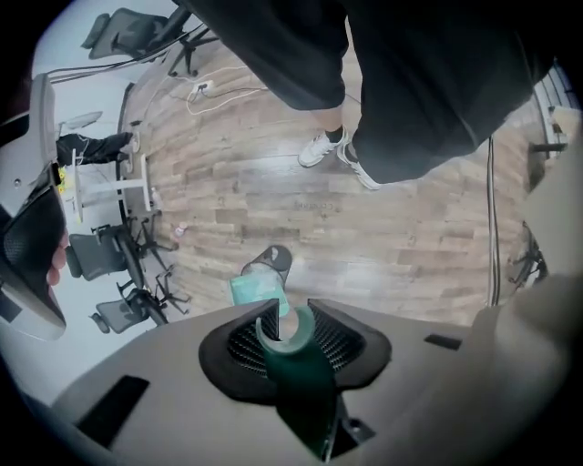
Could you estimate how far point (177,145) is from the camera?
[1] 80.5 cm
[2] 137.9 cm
1
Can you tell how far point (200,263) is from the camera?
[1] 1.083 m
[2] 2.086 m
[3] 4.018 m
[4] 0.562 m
1
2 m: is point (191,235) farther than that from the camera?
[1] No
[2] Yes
1
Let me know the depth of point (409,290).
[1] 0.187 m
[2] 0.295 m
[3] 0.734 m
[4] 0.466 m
3
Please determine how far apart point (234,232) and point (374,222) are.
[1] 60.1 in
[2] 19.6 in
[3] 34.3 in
3
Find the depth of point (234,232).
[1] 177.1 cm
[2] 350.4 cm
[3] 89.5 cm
3
